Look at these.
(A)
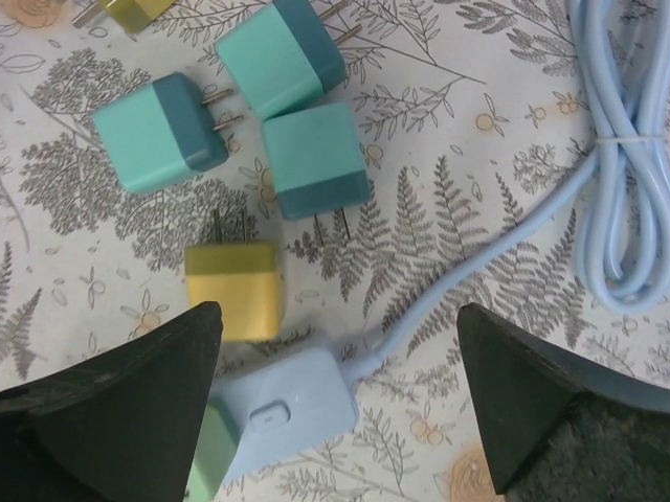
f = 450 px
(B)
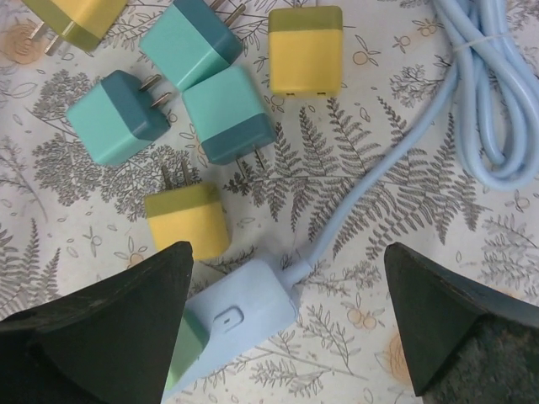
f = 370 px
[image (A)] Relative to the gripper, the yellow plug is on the left.
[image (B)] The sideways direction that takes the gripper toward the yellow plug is left.
